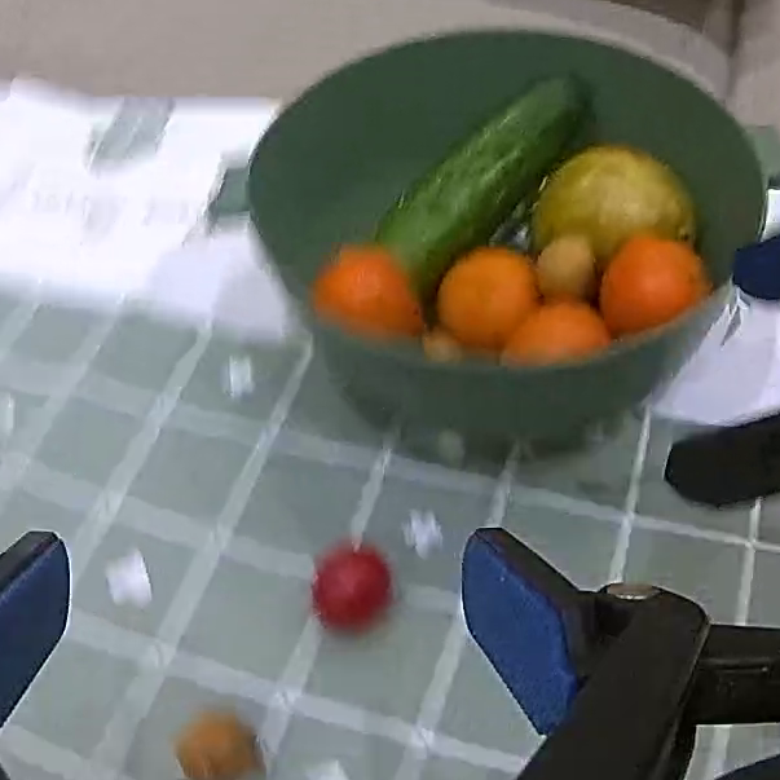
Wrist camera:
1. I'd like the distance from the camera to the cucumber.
0.377 m.
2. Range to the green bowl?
0.287 m.
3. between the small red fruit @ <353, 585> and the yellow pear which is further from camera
The yellow pear.
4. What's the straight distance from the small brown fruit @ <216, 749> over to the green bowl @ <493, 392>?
0.137 m.
